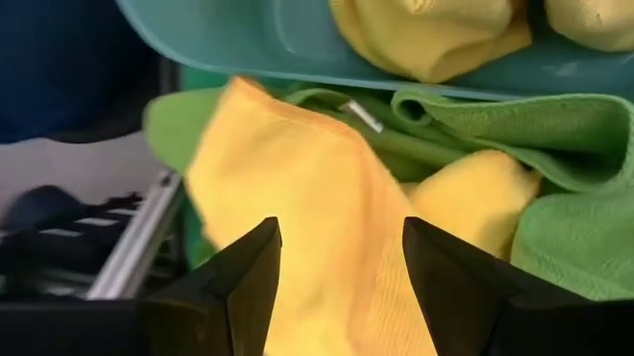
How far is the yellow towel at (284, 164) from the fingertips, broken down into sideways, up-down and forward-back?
left: 25 millimetres, up: 9 millimetres and forward: 46 millimetres
